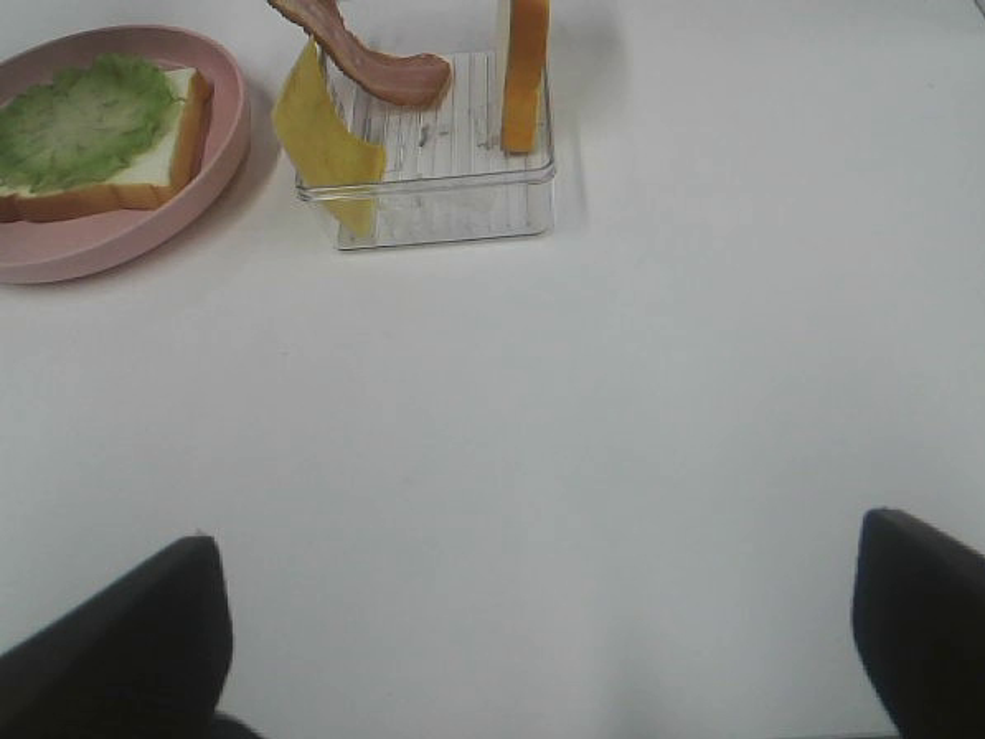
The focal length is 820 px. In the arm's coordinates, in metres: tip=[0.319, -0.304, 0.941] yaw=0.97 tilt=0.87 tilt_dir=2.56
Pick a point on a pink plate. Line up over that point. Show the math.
Pink plate: pixel (71, 248)
Spot straight below the gripper: (527, 725)
Gap right in the picture ≈ -0.250 m
Gap up in the picture ≈ 0.251 m
Picture right, in the arm's axes = (cos(yaw), sin(yaw)) = (cos(0.97), sin(0.97)) = (0.565, 0.825)
Picture up, in the arm's axes = (-sin(yaw), cos(yaw)) = (-0.825, 0.565)
Move = gap right × picture right + gap up × picture up = -0.250 × (0.565, 0.825) + 0.251 × (-0.825, 0.565) = (-0.348, -0.064) m
Target = tip + move = (0.319, -0.304) + (-0.348, -0.064) = (-0.029, -0.368) m
Length of the move = √((-0.348)² + (-0.064)²) = 0.354 m
Already lined up (within 0.02 m)? 0.354 ≥ 0.02, so no
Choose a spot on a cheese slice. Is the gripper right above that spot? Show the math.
Cheese slice: pixel (518, 83)
Spot straight below the gripper: (527, 725)
Gap right in the picture ≈ -0.002 m
Gap up in the picture ≈ 0.318 m
Picture right, in the arm's axes = (cos(yaw), sin(yaw)) = (cos(0.97), sin(0.97)) = (0.565, 0.825)
Picture up, in the arm's axes = (-sin(yaw), cos(yaw)) = (-0.825, 0.565)
Move = gap right × picture right + gap up × picture up = -0.002 × (0.565, 0.825) + 0.318 × (-0.825, 0.565) = (-0.263, 0.178) m
Target = tip + move = (0.319, -0.304) + (-0.263, 0.178) = (0.056, -0.126) m
Length of the move = √((-0.263)² + 0.178²) = 0.318 m
Lined up (within 0.02 m)? 0.318 ≥ 0.02, so no
